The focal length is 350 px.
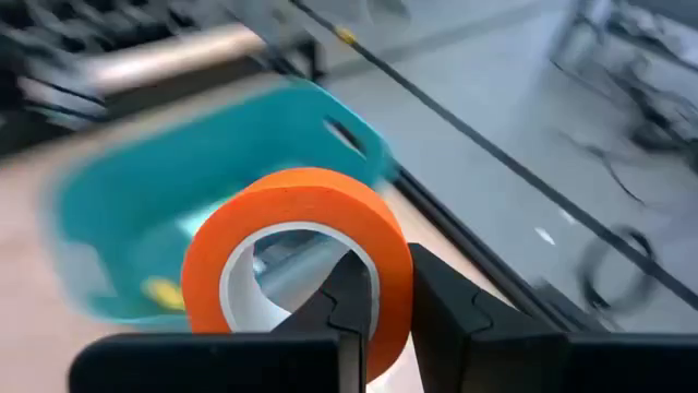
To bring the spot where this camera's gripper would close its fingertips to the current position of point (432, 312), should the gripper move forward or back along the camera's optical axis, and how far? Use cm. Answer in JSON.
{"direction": "back", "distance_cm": 3.3}

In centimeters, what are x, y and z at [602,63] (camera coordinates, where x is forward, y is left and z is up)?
(219.0, -157.9, 84.3)

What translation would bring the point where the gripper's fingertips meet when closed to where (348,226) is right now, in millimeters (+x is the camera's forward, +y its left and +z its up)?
(-23, 11, 12)

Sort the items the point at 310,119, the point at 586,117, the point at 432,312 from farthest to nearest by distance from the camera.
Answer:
the point at 586,117 → the point at 310,119 → the point at 432,312

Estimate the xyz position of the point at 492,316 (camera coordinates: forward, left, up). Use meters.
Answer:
(0.063, -0.025, -0.021)

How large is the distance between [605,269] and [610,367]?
5.362 ft

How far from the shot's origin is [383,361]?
3.68 inches

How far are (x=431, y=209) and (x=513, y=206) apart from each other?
1212 mm

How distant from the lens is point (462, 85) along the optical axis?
6.980 ft

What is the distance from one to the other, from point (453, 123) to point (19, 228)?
1.777m

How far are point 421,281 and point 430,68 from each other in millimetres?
2374

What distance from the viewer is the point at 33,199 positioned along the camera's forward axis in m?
0.441

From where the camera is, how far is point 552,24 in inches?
108.01

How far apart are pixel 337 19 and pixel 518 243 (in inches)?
84.20

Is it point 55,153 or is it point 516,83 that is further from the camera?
point 516,83

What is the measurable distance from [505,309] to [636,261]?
171.5 centimetres

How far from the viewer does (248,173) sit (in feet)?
1.439

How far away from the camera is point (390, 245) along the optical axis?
0.087m

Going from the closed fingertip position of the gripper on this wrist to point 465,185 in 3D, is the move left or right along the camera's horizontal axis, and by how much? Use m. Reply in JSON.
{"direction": "right", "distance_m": 0.499}

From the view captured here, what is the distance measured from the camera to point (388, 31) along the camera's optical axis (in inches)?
100.76

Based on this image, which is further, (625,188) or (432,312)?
(625,188)

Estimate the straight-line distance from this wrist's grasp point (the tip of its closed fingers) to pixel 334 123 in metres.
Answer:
0.322

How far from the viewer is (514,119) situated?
1941 mm

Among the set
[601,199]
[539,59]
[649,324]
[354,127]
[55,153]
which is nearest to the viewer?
[354,127]

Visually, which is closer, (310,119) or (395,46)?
(310,119)

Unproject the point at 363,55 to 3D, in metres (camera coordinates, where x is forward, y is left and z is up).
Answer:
(2.345, -0.089, 0.953)

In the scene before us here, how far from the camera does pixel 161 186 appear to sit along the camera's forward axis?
377 millimetres
